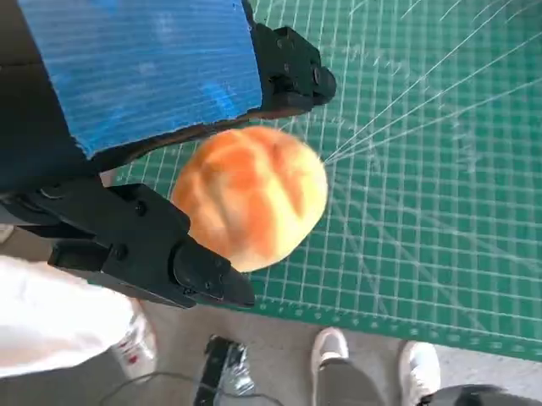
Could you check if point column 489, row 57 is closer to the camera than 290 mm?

yes

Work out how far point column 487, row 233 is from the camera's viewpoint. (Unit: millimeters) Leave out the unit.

170

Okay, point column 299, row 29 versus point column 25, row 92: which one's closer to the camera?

point column 25, row 92

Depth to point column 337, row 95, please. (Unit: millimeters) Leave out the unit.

203

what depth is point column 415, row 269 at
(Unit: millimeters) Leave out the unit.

169

